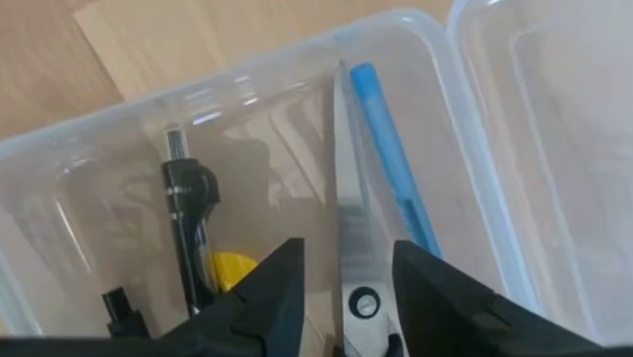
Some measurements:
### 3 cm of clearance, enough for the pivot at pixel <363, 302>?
Yes

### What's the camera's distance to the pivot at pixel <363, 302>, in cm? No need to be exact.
14 cm

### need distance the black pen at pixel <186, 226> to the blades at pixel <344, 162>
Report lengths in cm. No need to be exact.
6 cm

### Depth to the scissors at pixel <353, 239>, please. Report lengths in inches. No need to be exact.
6 in

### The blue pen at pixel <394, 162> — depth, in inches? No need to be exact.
6 in

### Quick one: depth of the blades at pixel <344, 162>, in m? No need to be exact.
0.14 m

